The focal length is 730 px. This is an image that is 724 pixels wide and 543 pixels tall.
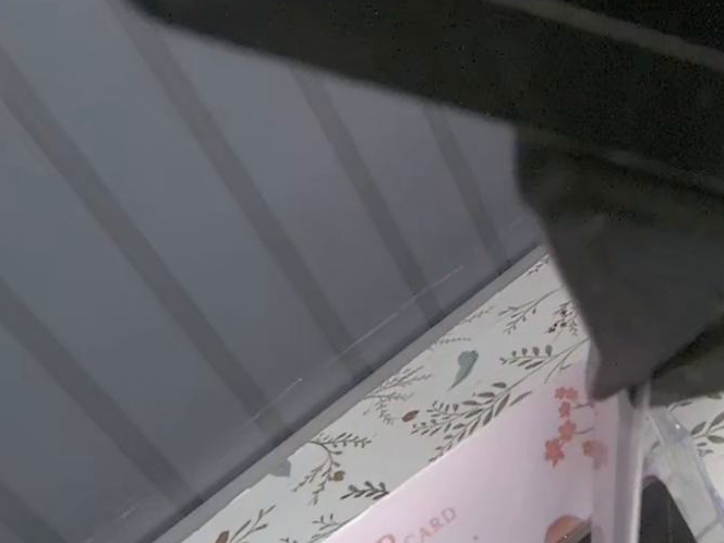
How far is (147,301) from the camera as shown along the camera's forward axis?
439 mm

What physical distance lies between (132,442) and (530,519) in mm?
312

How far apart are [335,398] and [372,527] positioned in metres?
0.298

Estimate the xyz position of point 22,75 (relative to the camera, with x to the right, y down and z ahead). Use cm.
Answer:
(-13.8, -8.1, 39.5)

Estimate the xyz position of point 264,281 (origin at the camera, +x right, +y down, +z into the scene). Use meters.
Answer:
(-0.047, 0.006, 0.456)

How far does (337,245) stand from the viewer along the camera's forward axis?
1.523 feet

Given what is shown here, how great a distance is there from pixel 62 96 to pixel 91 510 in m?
0.203

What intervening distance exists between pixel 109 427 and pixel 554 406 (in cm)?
31.4

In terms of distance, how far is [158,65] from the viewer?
40.8 centimetres

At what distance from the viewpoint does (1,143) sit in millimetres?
399

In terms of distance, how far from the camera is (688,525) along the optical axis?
170 mm

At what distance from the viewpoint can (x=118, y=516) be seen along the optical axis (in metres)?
0.467

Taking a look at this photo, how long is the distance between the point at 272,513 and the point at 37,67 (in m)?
0.219

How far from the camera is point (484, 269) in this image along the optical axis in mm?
502

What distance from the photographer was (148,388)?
0.452 metres

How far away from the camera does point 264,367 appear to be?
0.470 m

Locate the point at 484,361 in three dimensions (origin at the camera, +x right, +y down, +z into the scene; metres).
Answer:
(0.069, 0.047, 0.406)
